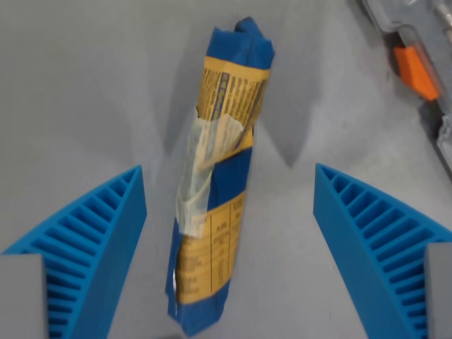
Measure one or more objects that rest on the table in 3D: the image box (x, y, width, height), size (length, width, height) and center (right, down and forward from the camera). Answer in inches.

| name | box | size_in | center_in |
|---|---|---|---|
| blue yellow wrapped package | [166, 18, 108, 318] | [5.9, 1.3, 1.5] | [-0.2, 0.3, 8.1] |

